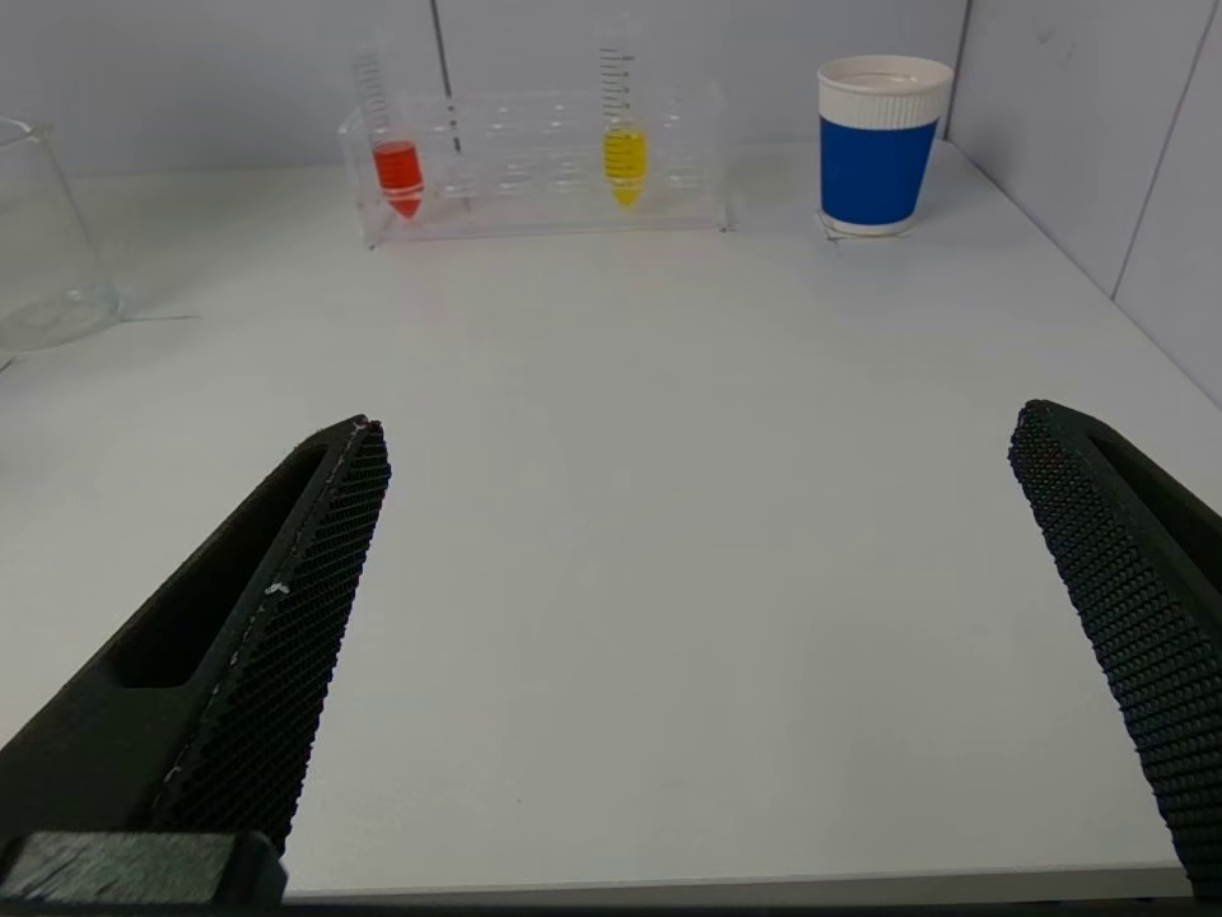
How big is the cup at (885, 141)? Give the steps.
Physical span ≈ 11.0 cm
Endpoints: (885, 55), (885, 234)
Apparent span = 234 - 55 = 179 px
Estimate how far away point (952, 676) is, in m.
0.256
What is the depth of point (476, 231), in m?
0.545
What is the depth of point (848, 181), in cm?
49.9
